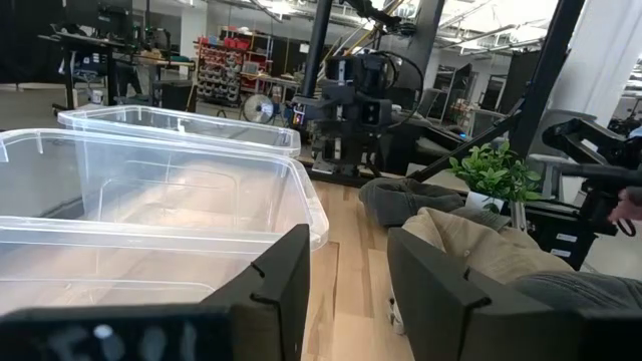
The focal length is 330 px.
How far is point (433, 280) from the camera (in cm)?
7.3
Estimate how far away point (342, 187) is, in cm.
76.6
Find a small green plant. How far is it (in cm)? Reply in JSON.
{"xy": [496, 174], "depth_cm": 59.9}
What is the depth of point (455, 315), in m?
0.065
